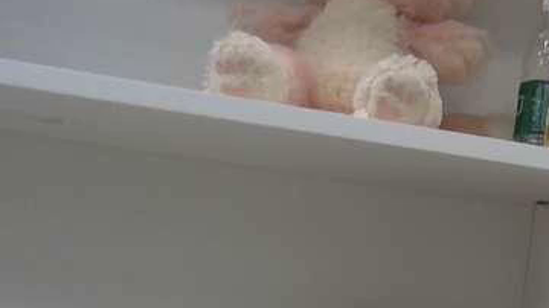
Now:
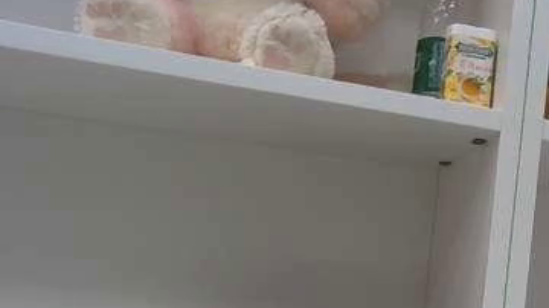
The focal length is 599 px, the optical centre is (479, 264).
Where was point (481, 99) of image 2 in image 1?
out of view
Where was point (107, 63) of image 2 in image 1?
[234, 119]
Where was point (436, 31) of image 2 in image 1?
[541, 74]
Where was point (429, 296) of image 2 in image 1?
out of view
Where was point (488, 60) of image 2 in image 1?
out of view
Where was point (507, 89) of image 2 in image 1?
out of view
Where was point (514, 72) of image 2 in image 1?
out of view
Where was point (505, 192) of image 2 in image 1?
out of view
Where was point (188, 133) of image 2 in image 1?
[294, 173]
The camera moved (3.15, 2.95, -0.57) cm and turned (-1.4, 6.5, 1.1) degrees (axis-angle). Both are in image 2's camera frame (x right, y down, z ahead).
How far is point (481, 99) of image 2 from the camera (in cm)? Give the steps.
Match in image 1: out of view, so can't triangulate
Depth by eye ≈ 53.0 cm
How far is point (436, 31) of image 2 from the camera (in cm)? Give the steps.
Match in image 1: (541, 74)
Lens distortion: small
Corrected for the turn = (541, 74) rotated by (1.4, -6.5, -1.1) degrees = (469, 58)
Parallax in x = 469 - 436 = 33 px
Pixels from centre = 469 - 479 = -10 px
Depth = (focal length × move right - pixels from centre × move ahead) / parallax = (599 × 3.15 - (-10) × (-0.57)) / 33 = (1886.85 - 5.7) / 33 = 1881.15 / 33 = 57.0 cm
